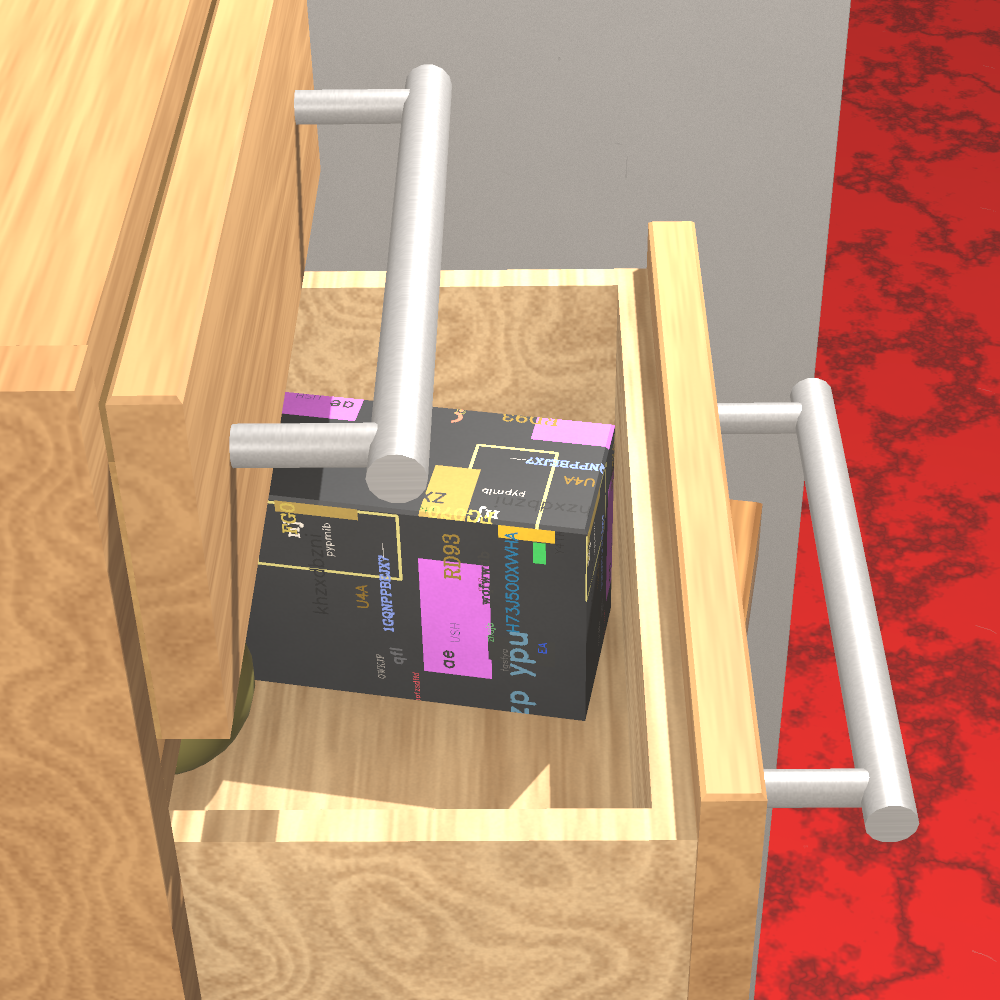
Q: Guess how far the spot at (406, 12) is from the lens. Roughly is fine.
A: 93 centimetres.
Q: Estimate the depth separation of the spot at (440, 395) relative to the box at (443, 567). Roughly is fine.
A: 9 centimetres.
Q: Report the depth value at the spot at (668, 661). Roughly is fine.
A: 41 centimetres.
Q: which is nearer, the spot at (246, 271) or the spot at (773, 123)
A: The spot at (246, 271).
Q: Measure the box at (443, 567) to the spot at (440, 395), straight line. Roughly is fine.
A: 10 centimetres.
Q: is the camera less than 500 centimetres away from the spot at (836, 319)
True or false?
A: True.
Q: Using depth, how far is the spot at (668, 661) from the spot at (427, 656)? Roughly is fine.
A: 8 centimetres.
